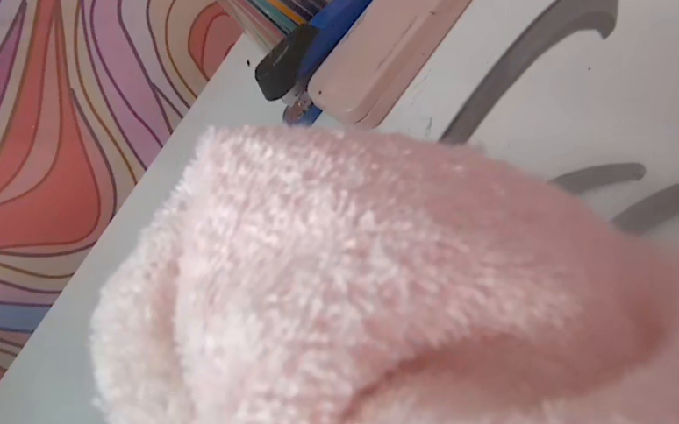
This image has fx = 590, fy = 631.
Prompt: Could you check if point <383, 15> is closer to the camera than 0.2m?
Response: Nope

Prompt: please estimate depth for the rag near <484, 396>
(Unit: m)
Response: Around 0.06m

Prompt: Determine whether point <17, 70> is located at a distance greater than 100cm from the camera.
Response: Nope

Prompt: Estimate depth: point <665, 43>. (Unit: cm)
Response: Around 36cm

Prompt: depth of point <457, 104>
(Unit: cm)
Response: Around 43cm

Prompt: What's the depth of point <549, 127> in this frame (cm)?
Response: Around 38cm

